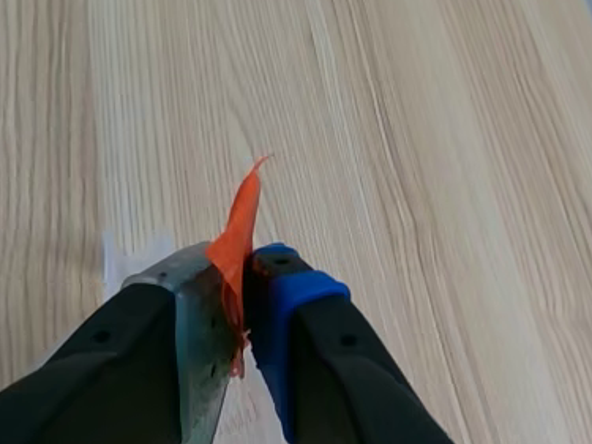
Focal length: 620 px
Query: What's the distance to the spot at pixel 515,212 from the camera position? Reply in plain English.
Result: From the viewpoint of this photo, the spot at pixel 515,212 is 40.0 cm away.
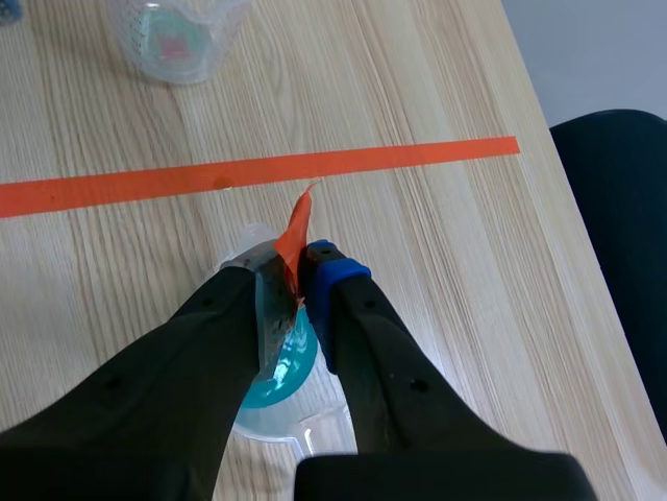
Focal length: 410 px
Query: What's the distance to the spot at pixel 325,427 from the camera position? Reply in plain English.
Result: From the viewpoint of this photo, the spot at pixel 325,427 is 27.3 cm away.
